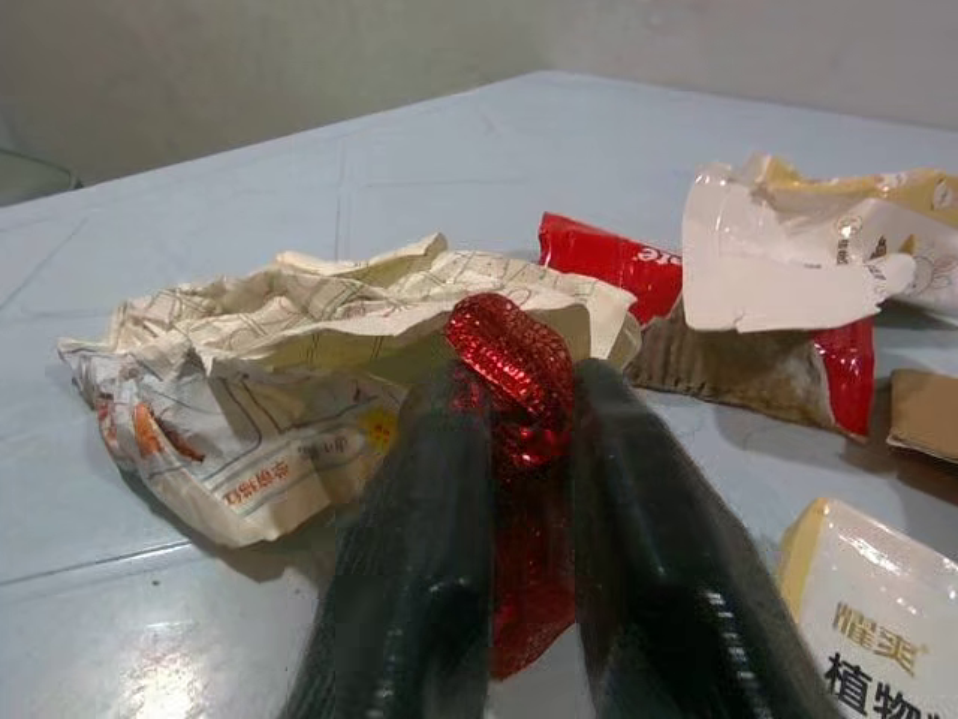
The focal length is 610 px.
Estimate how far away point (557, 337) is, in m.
0.104
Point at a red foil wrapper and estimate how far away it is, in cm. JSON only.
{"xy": [524, 360], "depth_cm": 9.7}
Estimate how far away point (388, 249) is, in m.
0.275
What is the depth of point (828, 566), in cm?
12.6
